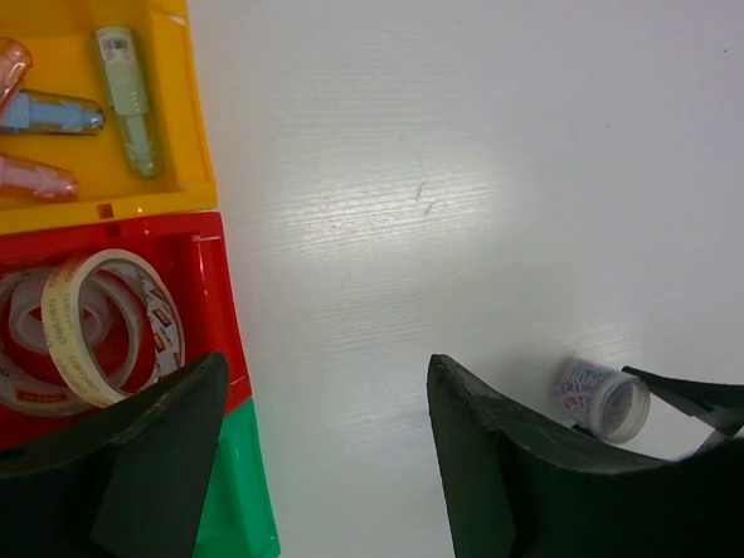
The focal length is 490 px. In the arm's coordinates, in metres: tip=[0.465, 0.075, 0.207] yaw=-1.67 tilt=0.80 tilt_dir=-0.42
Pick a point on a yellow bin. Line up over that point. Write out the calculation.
Yellow bin: at (57, 28)
Where the gripper would land: (246, 296)
Offset right in the picture: about -0.101 m
Offset up in the picture: about 0.154 m
Picture right, in the arm's axes = (cos(yaw), sin(yaw)) = (cos(-1.67), sin(-1.67)) = (-0.099, -0.995)
Picture up, in the arm's axes = (-sin(yaw), cos(yaw)) = (0.995, -0.099)
Move = offset right * picture right + offset up * picture up = -0.101 * (-0.099, -0.995) + 0.154 * (0.995, -0.099) = (0.163, 0.085) m
Goal = tip + move = (0.465, 0.075) + (0.163, 0.085) = (0.628, 0.160) m
Length of the move = sqrt(0.163^2 + 0.085^2) = 0.184 m
Already lined up (within 0.02 m)? 0.184 >= 0.02, so no
